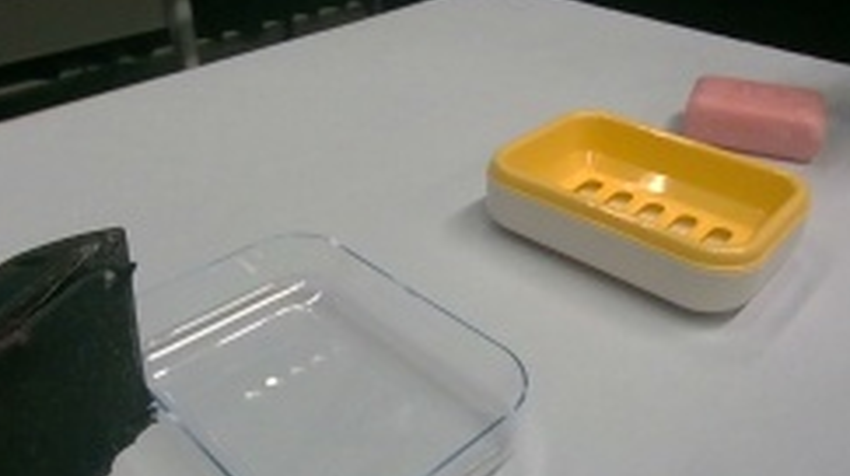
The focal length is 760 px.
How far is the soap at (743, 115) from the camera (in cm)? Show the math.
Actual size ~ 7.6 cm
Edge pixels: (687, 105), (825, 130)
Size in pixels = sqrt((825 - 687)**2 + (130 - 105)**2) = 140 px
Depth = focal length * actual size / size in pixels = 760 * 7.6 / 140 = 41.3 cm
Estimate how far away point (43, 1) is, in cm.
166.9
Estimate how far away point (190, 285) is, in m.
0.300
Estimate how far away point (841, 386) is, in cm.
28.2
